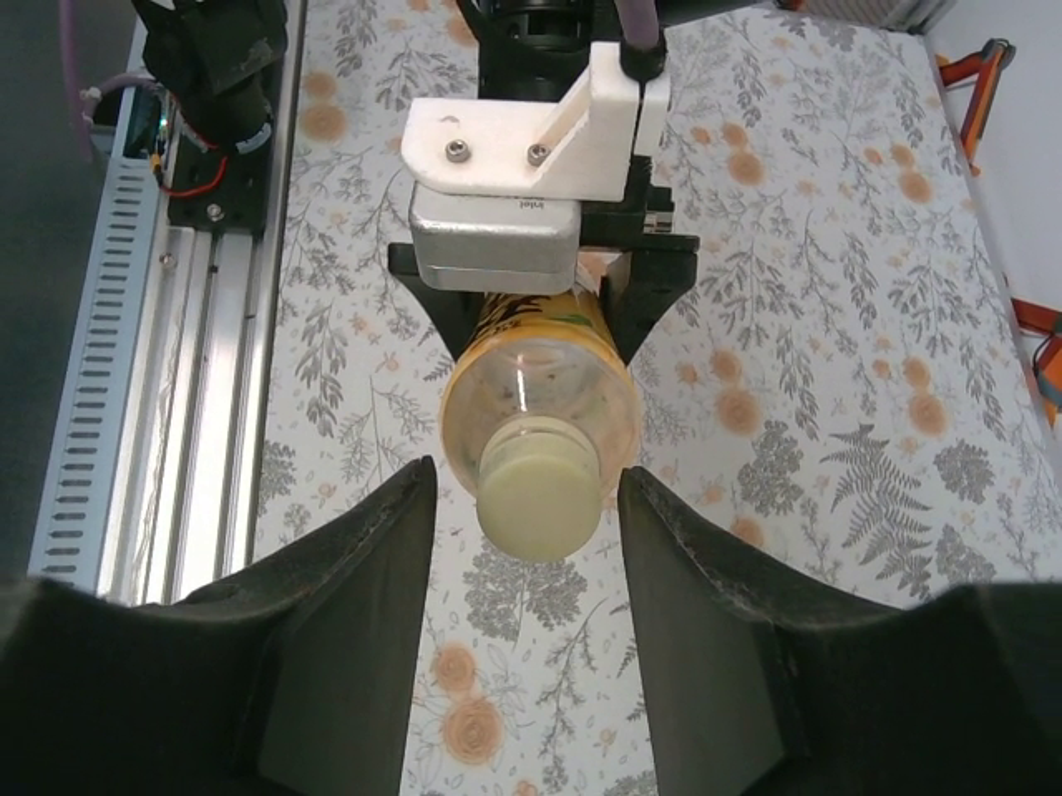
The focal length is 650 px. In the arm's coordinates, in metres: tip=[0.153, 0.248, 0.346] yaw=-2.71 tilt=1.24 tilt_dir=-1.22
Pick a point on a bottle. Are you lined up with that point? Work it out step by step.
Bottle: at (540, 398)
Where the gripper would land, going straight down: (526, 479)
Gap right in the picture ≈ 0.009 m
Gap up in the picture ≈ 0.029 m
Picture right, in the arm's axes = (cos(yaw), sin(yaw)) = (cos(-2.71), sin(-2.71)) = (-0.908, -0.418)
Picture up, in the arm's axes = (-sin(yaw), cos(yaw)) = (0.418, -0.908)
Move = gap right × picture right + gap up × picture up = 0.009 × (-0.908, -0.418) + 0.029 × (0.418, -0.908) = (0.004, -0.030) m
Goal = tip + move = (0.153, 0.248) + (0.004, -0.030) = (0.157, 0.218) m
Distance to move = √(0.004² + (-0.030)²) = 0.030 m
Lined up (within 0.02 m)? 0.030 ≥ 0.02, so no
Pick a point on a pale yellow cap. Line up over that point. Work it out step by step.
Pale yellow cap: at (540, 471)
Where the gripper would land, going straight down: (526, 479)
Gap right in the picture ≈ 0.003 m
Gap up in the picture ≈ 0.002 m
Picture right, in the arm's axes = (cos(yaw), sin(yaw)) = (cos(-2.71), sin(-2.71)) = (-0.908, -0.418)
Picture up, in the arm's axes = (-sin(yaw), cos(yaw)) = (0.418, -0.908)
Move = gap right × picture right + gap up × picture up = 0.003 × (-0.908, -0.418) + 0.002 × (0.418, -0.908) = (-0.002, -0.003) m
Goal = tip + move = (0.153, 0.248) + (-0.002, -0.003) = (0.151, 0.245) m
Distance to move = √((-0.002)² + (-0.003)²) = 0.004 m
Lined up to begin with (within 0.02 m)? 0.004 < 0.02, so yes
